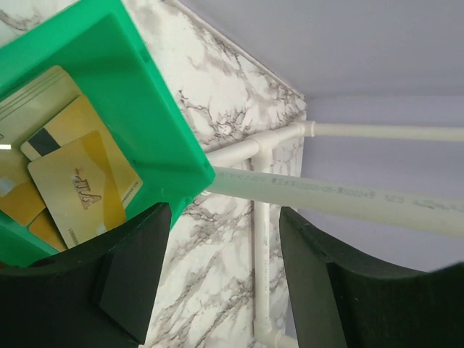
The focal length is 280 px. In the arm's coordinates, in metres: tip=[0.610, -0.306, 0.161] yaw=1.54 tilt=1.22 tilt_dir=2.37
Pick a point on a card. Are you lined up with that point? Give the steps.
Card: at (73, 177)
Where the gripper would land if it went straight down: (83, 195)
Error right in the picture: about -0.007 m
Error up in the picture: about 0.014 m
Picture right, in the arm's axes = (cos(yaw), sin(yaw)) = (cos(1.54), sin(1.54)) = (0.031, 1.000)
Picture up, in the arm's axes = (-sin(yaw), cos(yaw)) = (-1.000, 0.031)
Move = error right * picture right + error up * picture up = -0.007 * (0.031, 1.000) + 0.014 * (-1.000, 0.031) = (-0.014, -0.007) m
Target = tip + move = (0.610, -0.306) + (-0.014, -0.007) = (0.596, -0.313) m
Distance to move = sqrt((-0.014)^2 + (-0.007)^2) = 0.016 m
Lined up (within 0.02 m)? 0.016 < 0.02, so yes
